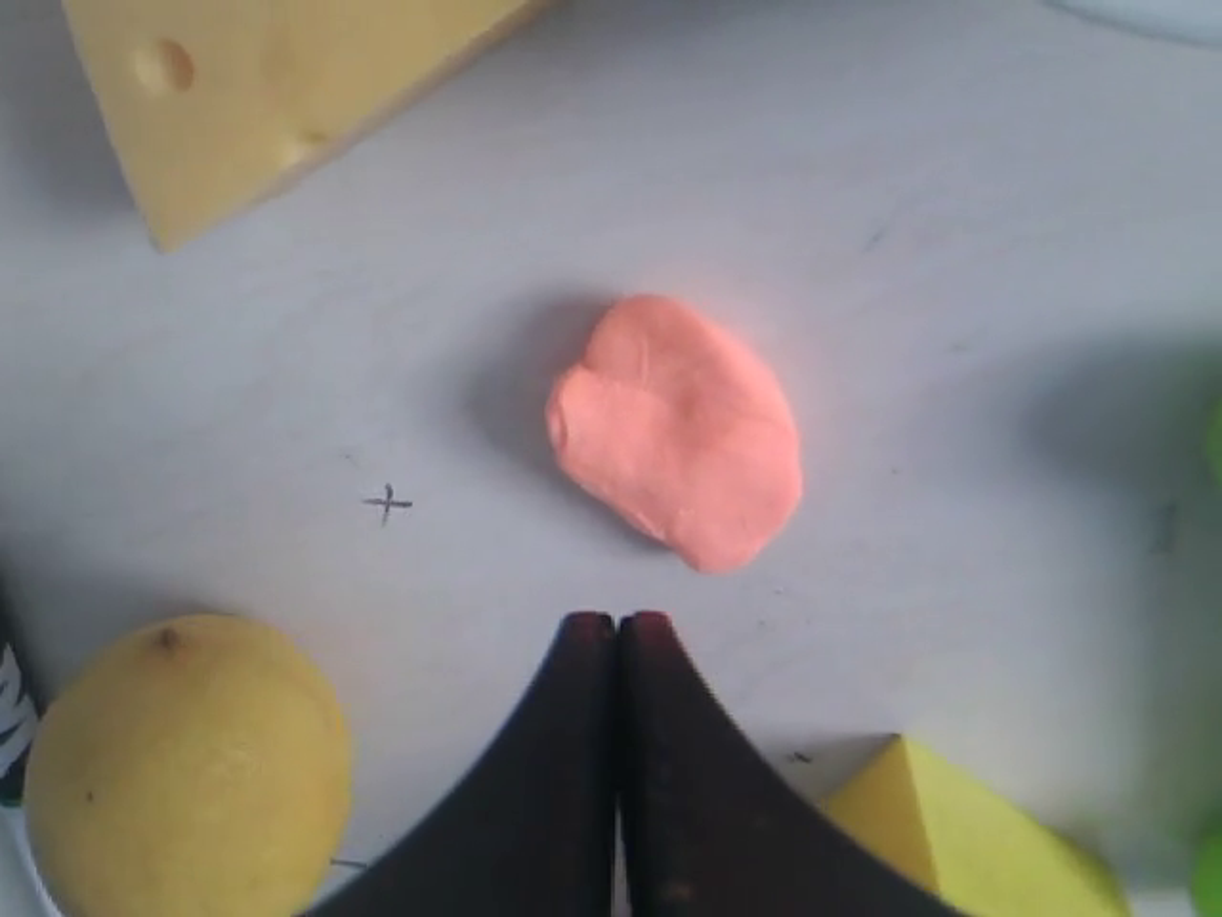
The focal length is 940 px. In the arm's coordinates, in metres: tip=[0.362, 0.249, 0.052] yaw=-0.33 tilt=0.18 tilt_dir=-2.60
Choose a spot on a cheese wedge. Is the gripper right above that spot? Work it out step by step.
Cheese wedge: pixel (226, 96)
Spot straight below the gripper: (648, 468)
Gap right in the image ~ -0.062 m
Gap up in the image ~ 0.062 m
Image right, in the arm's axes = (cos(yaw), sin(yaw)) = (cos(-0.33), sin(-0.33)) = (0.946, -0.324)
Image up, in the arm's axes = (-sin(yaw), cos(yaw)) = (0.324, 0.946)
Move = gap right * image right + gap up * image up = -0.062 * (0.946, -0.324) + 0.062 * (0.324, 0.946) = (-0.039, 0.079) m
Target = tip + move = (0.362, 0.249) + (-0.039, 0.079) = (0.323, 0.328) m
Distance to move = sqrt((-0.039)**2 + 0.079**2) = 0.088 m
Lined up (within 0.02 m)? 0.088 >= 0.02, so no
